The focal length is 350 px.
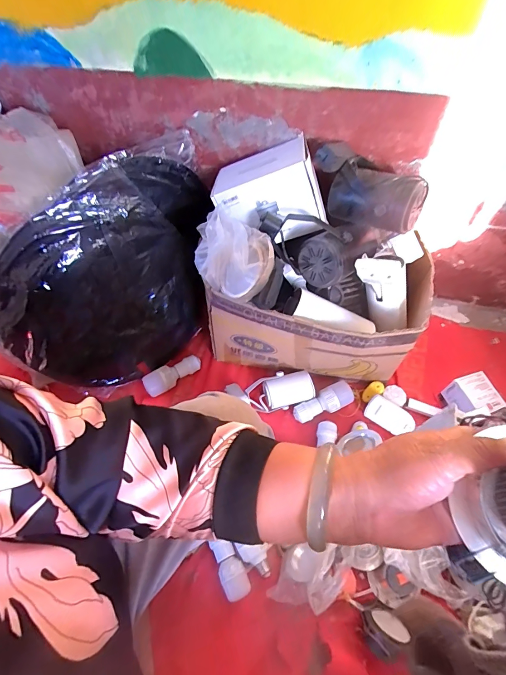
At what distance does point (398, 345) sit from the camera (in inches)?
26.91

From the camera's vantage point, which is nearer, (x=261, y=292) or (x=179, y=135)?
(x=261, y=292)

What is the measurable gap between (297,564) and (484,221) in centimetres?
80.7

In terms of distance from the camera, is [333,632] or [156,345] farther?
[156,345]

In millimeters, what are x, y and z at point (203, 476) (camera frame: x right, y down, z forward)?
(-37, 105, 263)

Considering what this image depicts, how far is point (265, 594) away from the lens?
25.60 inches

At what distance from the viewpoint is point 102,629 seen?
238 mm

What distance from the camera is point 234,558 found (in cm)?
65.9

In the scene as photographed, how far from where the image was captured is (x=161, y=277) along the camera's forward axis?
0.81 m

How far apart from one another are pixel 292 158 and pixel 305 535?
0.60 m

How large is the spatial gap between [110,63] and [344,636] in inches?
45.61

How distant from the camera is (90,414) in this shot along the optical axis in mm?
268

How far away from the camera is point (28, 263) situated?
66.7cm

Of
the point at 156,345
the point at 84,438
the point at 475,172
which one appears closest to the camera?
the point at 84,438

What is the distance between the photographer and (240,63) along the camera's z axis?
60.1cm

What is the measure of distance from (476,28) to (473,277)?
0.55 meters

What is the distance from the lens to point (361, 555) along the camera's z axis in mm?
651

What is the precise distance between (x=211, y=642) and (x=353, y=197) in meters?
0.85

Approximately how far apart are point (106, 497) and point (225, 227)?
1.501ft

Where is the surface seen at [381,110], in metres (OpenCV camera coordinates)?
(0.230, -0.406, 0.626)

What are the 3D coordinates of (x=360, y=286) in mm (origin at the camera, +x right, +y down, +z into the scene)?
(234, -111, 757)

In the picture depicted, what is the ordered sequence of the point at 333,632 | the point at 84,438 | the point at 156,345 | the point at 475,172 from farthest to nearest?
the point at 156,345 → the point at 475,172 → the point at 333,632 → the point at 84,438
